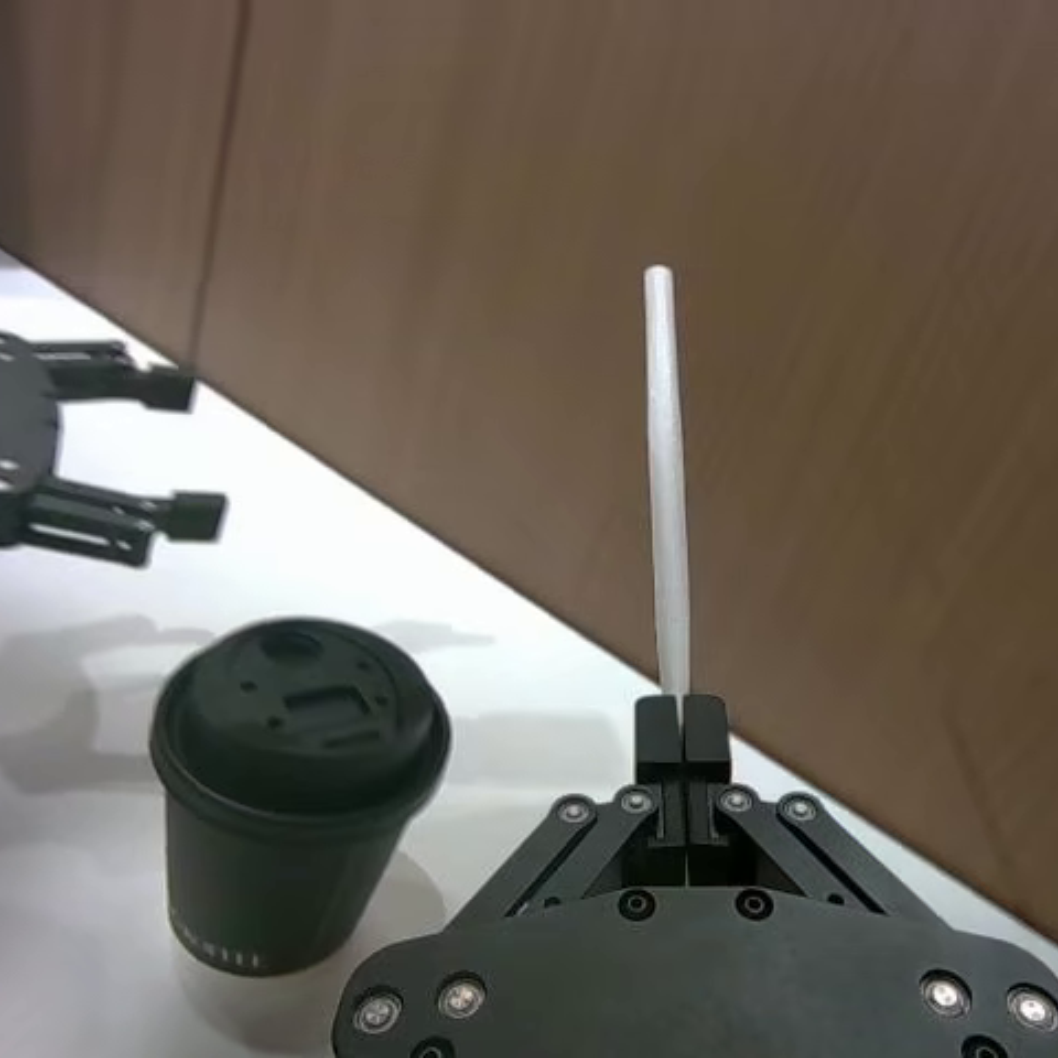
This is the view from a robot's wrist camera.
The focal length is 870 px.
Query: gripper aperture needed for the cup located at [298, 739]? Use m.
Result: About 0.074m
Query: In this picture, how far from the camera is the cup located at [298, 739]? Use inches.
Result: About 9.3in
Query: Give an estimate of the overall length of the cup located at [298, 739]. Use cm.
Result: About 11.4cm
